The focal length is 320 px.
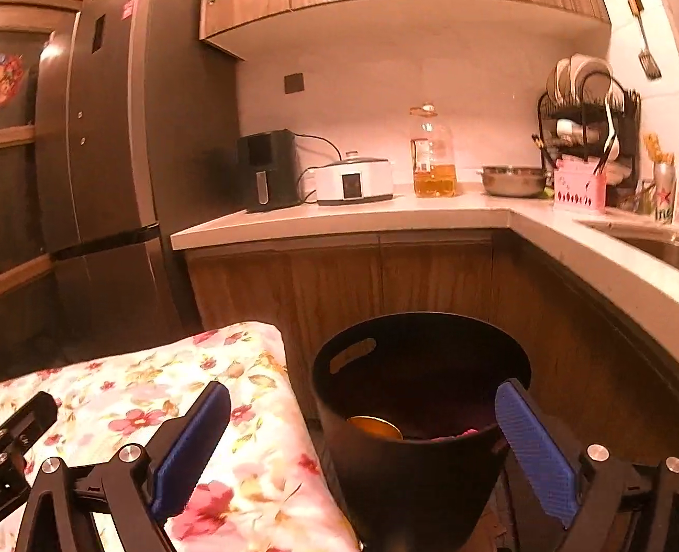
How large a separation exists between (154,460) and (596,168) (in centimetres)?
92.8

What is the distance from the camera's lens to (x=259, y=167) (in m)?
1.125

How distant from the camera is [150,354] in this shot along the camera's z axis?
53.8 cm

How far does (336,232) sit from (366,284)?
16.2 centimetres

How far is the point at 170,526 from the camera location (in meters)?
0.193

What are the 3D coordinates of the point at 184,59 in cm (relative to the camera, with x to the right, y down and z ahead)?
(-56.8, -78.3, 87.2)

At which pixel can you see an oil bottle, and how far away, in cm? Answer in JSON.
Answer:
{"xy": [431, 155], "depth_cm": 102.7}

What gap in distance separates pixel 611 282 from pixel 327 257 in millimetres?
683

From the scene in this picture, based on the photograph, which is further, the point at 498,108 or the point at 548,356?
the point at 498,108

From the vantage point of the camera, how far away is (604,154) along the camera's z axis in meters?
0.579

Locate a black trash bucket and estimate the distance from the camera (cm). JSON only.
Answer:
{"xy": [415, 398], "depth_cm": 41.4}

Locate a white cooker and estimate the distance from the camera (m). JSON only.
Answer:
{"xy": [355, 179], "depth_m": 1.009}

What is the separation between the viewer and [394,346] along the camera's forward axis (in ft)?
1.358

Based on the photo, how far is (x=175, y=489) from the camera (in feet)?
0.203

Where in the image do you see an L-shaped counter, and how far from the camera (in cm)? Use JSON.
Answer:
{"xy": [364, 215], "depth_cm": 79.5}

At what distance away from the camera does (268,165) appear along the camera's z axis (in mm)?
1135

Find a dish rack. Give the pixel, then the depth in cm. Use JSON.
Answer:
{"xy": [589, 111], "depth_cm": 71.2}

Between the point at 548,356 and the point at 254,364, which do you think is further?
the point at 548,356

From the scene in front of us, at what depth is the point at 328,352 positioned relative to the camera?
0.358m

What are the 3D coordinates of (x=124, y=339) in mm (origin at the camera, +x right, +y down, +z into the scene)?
(-780, 213, 961)

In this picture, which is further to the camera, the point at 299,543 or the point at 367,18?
the point at 367,18

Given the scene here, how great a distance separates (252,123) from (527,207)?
1.186m

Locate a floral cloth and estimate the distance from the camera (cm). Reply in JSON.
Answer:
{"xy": [238, 477], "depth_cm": 26.2}
